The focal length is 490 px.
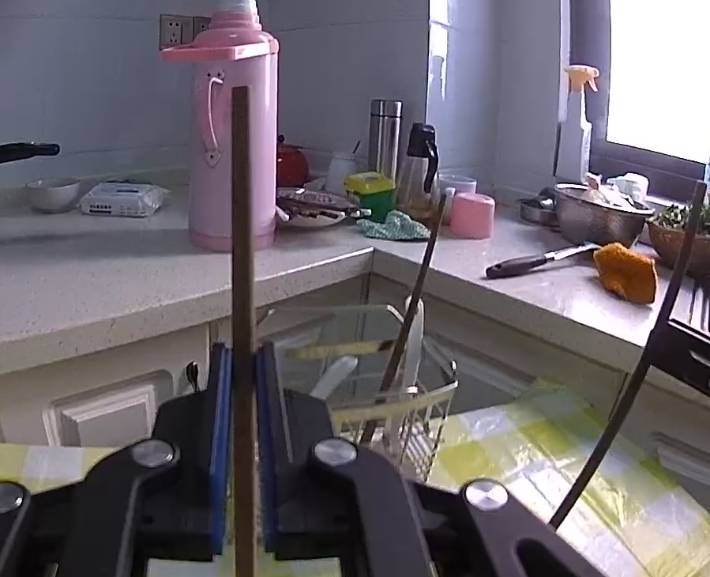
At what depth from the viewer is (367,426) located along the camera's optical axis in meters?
0.30

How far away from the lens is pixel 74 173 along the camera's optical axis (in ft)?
2.96

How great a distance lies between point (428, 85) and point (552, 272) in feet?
1.43

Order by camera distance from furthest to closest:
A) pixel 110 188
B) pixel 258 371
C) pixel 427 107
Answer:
1. pixel 427 107
2. pixel 110 188
3. pixel 258 371

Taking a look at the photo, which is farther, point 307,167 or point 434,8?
point 307,167

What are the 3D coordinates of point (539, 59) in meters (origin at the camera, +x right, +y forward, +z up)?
(0.480, 1.045, 0.532)

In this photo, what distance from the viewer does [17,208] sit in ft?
2.61

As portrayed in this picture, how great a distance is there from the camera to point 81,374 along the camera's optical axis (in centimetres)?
48.1

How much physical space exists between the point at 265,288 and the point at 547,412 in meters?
0.39

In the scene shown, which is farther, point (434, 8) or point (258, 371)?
point (434, 8)

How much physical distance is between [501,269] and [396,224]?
0.708ft

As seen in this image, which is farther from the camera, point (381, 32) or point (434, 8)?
point (381, 32)

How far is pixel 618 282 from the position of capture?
0.66 metres

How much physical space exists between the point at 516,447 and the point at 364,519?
48.1cm

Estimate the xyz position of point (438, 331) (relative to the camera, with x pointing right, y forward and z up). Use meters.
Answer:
(0.131, 0.750, -0.067)

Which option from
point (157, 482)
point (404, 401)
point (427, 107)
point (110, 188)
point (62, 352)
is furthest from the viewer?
point (427, 107)

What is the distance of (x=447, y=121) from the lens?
3.221 ft

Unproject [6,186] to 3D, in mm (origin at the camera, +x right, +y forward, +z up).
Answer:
(-708, 799, 201)

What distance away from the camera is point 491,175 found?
1.21 m

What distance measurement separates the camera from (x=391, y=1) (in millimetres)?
886

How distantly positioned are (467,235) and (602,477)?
0.52 metres

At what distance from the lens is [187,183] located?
3.532ft

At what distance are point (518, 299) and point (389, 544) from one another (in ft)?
1.94
